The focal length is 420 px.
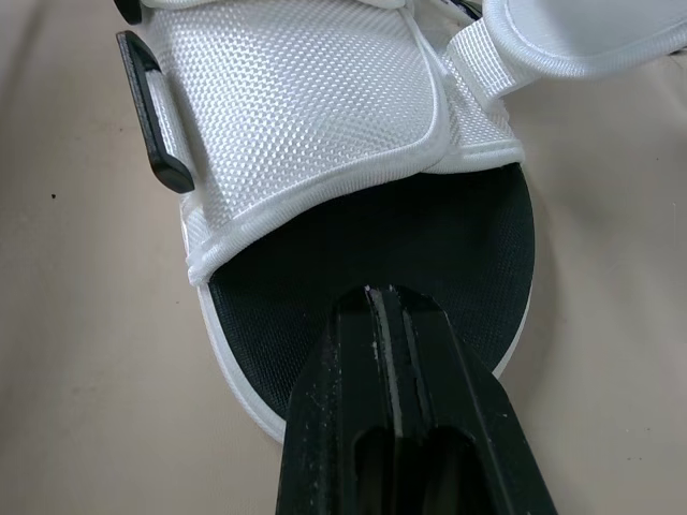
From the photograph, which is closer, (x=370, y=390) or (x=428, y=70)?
(x=370, y=390)

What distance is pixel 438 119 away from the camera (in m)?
0.104

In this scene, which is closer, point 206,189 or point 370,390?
point 370,390

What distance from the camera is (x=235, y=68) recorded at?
0.309 feet

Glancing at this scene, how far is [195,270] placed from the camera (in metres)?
0.093

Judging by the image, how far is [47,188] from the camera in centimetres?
14.3

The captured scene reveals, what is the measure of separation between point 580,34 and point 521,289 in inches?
2.58

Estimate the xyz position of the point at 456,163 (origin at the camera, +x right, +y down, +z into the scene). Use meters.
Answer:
(0.029, -0.025, 0.109)

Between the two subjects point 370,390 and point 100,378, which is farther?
point 100,378

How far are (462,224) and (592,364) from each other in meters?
0.060

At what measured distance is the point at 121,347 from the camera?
115 mm

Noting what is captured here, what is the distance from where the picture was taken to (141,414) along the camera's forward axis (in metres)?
0.105

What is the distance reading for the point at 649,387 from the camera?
0.128 metres

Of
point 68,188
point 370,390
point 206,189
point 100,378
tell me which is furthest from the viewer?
point 68,188

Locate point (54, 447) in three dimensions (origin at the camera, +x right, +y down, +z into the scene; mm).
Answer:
(-72, 46, 101)

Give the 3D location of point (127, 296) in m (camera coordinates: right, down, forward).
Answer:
(-0.065, 0.011, 0.123)

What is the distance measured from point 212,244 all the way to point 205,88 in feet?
0.119

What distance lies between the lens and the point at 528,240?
4.88 inches

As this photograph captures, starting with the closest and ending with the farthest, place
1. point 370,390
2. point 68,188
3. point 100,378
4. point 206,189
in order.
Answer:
point 370,390, point 206,189, point 100,378, point 68,188

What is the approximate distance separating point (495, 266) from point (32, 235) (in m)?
0.144

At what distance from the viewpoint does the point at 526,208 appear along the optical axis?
130 millimetres

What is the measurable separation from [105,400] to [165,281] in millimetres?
36

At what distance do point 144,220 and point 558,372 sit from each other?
0.139m
